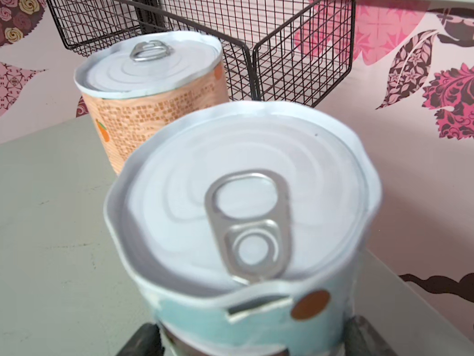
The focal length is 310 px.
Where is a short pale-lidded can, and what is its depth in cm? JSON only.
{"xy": [153, 78], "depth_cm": 14.3}
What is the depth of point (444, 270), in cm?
41.5
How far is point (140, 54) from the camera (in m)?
0.168
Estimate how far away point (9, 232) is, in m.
0.162
